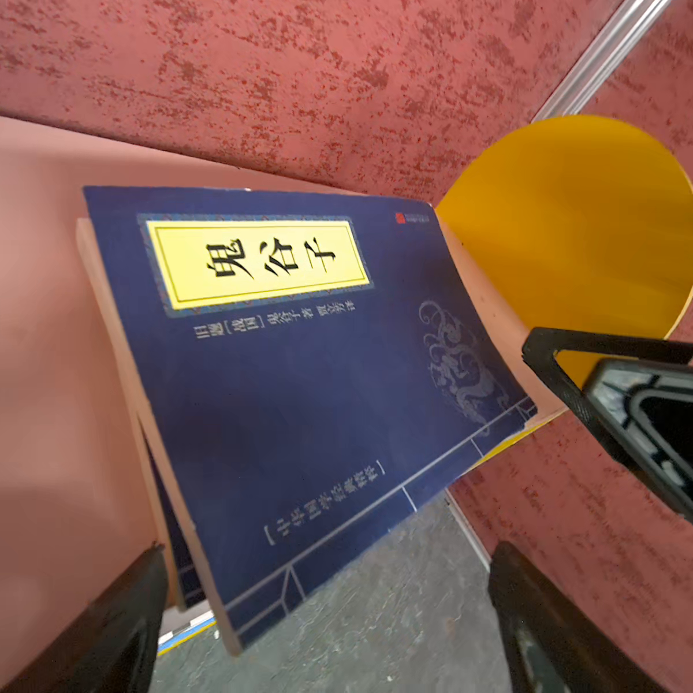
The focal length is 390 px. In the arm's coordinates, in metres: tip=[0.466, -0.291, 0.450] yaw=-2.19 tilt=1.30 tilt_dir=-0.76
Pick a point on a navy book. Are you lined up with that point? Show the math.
Navy book: at (323, 388)
Where the gripper would land, going straight down: (306, 580)
Gap right in the image ≈ 0.001 m
Gap up in the image ≈ 0.057 m
Image right, in the arm's axes = (cos(yaw), sin(yaw)) = (cos(-2.19), sin(-2.19)) = (-0.580, -0.814)
Image up, in the arm's axes = (-sin(yaw), cos(yaw)) = (0.814, -0.580)
Move = gap right × image right + gap up × image up = 0.001 × (-0.580, -0.814) + 0.057 × (0.814, -0.580) = (0.046, -0.034) m
New position = tip + move = (0.466, -0.291) + (0.046, -0.034) = (0.512, -0.325) m
Distance to move = √(0.046² + (-0.034)²) = 0.057 m
Lined up (within 0.02 m)? 0.057 ≥ 0.02, so no
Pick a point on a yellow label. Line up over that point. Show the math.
Yellow label: at (223, 261)
Where the gripper would land, going straight down: (306, 580)
Gap right in the image ≈ -0.045 m
Gap up in the image ≈ 0.087 m
Image right, in the arm's axes = (cos(yaw), sin(yaw)) = (cos(-2.19), sin(-2.19)) = (-0.580, -0.814)
Image up, in the arm's axes = (-sin(yaw), cos(yaw)) = (0.814, -0.580)
Move = gap right × image right + gap up × image up = -0.045 × (-0.580, -0.814) + 0.087 × (0.814, -0.580) = (0.097, -0.014) m
New position = tip + move = (0.466, -0.291) + (0.097, -0.014) = (0.563, -0.305) m
Distance to move = √(0.097² + (-0.014)²) = 0.098 m
Lined up already (within 0.02 m)? 0.098 ≥ 0.02, so no
